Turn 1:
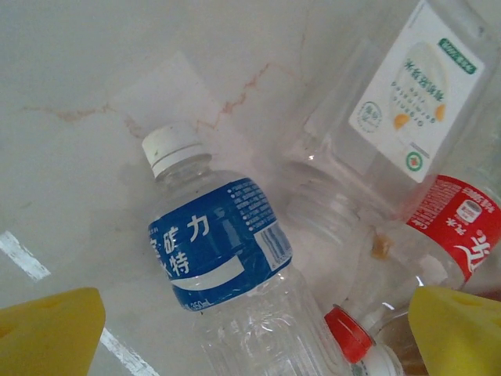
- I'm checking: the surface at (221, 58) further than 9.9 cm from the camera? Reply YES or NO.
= YES.
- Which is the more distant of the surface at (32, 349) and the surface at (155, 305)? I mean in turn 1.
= surface at (155, 305)
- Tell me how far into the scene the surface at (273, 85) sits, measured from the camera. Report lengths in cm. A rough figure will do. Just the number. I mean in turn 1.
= 20
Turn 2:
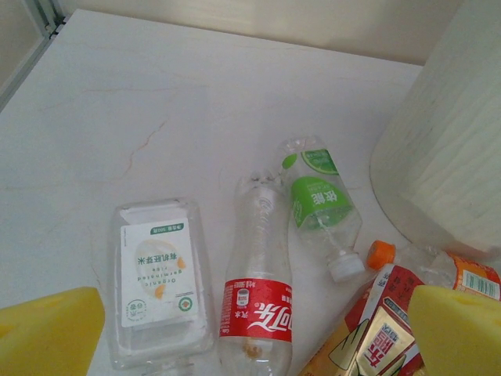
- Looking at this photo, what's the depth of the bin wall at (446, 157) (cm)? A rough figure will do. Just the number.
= 27
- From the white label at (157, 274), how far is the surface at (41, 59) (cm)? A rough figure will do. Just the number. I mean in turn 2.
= 39
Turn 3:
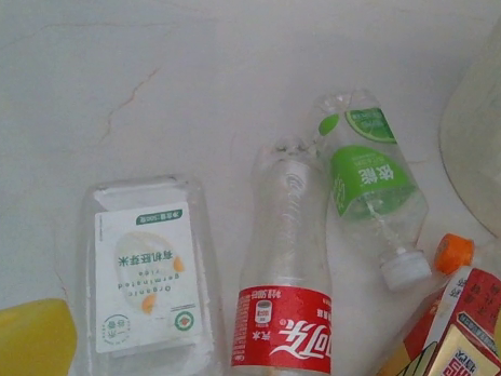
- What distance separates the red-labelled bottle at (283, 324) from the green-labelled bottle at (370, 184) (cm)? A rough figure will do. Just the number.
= 12
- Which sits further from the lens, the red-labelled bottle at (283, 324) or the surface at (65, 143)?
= surface at (65, 143)
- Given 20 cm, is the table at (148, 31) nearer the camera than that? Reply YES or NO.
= NO.
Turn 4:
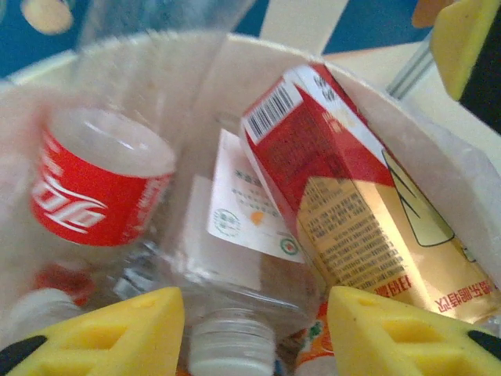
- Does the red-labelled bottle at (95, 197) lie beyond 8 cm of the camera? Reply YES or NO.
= YES.
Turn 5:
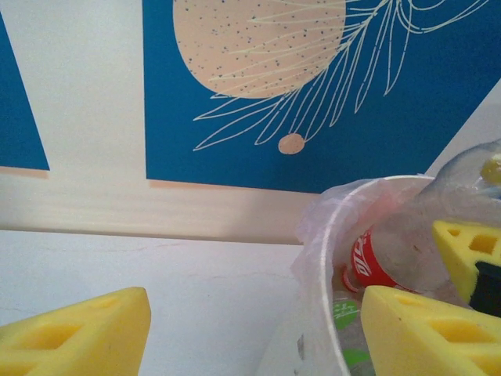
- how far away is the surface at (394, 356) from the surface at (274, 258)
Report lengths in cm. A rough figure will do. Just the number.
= 47
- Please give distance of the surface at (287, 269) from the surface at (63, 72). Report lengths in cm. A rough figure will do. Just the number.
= 42
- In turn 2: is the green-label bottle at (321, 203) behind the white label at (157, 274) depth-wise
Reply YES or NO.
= YES.
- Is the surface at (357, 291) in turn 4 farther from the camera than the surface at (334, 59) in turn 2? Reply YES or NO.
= NO.
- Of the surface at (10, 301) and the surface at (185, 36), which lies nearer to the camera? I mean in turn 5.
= surface at (185, 36)
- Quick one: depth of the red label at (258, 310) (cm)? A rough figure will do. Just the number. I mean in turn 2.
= 25
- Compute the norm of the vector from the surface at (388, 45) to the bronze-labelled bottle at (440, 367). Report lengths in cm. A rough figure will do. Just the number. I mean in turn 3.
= 33
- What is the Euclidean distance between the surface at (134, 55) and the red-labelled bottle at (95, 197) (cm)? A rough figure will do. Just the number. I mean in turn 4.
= 8
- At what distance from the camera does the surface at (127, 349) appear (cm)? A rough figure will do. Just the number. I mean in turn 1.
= 18
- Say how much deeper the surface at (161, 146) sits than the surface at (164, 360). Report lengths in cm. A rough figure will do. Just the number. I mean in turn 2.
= 15
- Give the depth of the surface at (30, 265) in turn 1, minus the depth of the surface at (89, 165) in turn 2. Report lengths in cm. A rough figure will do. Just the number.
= -20
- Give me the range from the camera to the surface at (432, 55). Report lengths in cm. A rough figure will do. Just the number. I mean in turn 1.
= 17
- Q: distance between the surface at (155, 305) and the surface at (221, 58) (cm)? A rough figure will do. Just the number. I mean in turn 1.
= 16
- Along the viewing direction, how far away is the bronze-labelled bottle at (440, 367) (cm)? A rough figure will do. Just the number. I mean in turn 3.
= 24
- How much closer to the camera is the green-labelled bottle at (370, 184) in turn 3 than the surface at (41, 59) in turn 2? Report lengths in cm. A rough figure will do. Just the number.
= 14
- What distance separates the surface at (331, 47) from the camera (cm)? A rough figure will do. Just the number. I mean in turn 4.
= 47
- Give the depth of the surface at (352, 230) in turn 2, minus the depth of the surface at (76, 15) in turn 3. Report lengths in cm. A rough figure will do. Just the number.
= -13
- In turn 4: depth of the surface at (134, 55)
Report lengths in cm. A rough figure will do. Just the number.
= 16
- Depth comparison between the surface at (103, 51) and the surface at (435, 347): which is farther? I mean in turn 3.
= surface at (103, 51)
